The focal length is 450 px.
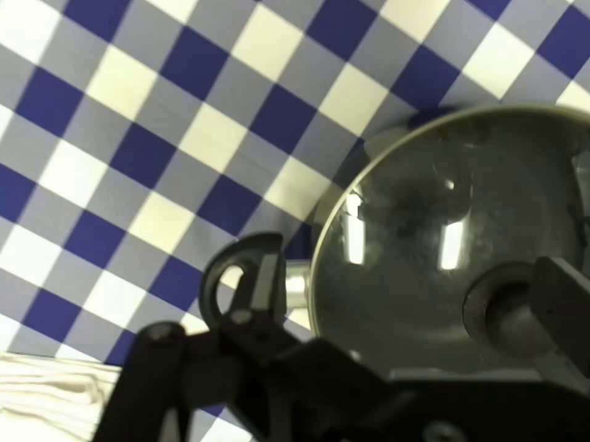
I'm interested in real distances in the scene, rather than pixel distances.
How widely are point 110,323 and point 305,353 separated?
1.225 feet

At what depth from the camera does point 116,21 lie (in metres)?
0.35

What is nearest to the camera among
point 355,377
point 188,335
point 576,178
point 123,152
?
point 355,377

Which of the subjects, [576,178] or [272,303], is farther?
[576,178]

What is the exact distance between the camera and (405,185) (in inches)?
14.59

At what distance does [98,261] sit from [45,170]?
0.283 ft

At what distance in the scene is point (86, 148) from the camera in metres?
0.38

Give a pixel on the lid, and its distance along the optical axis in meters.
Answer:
[394, 306], 0.403 meters

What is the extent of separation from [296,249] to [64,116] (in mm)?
216

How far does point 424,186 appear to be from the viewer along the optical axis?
0.37 metres

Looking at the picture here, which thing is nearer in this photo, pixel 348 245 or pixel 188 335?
pixel 188 335

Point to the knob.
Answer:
[514, 319]

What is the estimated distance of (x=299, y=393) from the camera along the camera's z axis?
0.292 feet

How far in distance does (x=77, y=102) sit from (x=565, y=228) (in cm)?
41.2

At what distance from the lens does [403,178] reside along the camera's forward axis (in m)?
0.37

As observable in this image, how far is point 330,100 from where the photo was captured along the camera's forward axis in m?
0.36

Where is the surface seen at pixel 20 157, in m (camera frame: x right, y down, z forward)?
(-0.223, -0.052, 0.382)

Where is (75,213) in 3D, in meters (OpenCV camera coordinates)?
(-0.185, -0.006, 0.394)

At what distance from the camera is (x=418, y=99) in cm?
35.8
